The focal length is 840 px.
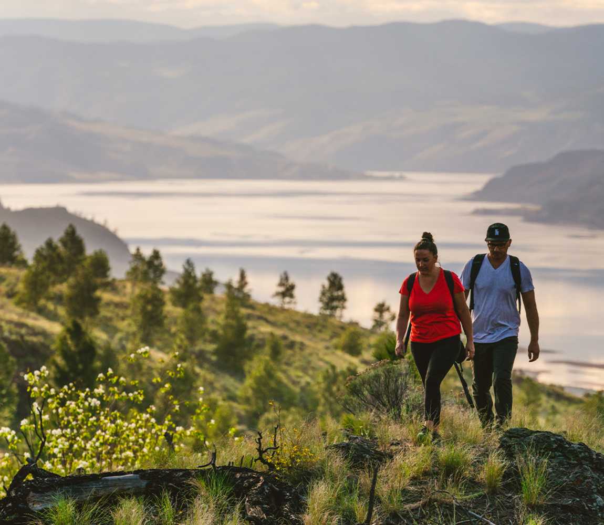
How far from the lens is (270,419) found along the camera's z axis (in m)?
49.2

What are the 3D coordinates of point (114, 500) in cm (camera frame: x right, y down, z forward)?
(-202, 257, 909)

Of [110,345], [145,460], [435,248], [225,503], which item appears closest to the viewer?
[225,503]

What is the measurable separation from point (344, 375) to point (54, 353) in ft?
79.4

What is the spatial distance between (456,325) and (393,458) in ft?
6.41

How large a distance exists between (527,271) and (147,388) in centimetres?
5431

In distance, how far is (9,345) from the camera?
67.9 m

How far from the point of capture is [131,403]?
60.2m

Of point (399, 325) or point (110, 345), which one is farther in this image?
point (110, 345)

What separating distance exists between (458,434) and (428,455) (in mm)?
1171

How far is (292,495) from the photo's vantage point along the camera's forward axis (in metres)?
9.18

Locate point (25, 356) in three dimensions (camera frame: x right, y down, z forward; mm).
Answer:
(-22306, 7562, 67938)

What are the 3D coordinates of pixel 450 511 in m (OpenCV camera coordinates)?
(1.64, 2.73, 9.26)

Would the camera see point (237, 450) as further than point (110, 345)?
No

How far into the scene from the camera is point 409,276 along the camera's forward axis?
11.1 meters

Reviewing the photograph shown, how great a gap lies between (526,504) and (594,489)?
0.94 metres

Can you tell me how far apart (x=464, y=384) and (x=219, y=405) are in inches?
1972

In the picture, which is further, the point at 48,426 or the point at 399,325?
the point at 48,426

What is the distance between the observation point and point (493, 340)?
39.1ft

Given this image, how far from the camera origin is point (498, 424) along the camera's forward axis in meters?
12.0

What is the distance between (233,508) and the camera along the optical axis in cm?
893

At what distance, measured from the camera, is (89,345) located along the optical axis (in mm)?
54375

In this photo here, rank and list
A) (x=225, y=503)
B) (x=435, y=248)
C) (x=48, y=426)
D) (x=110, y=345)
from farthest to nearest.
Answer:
(x=110, y=345) → (x=48, y=426) → (x=435, y=248) → (x=225, y=503)
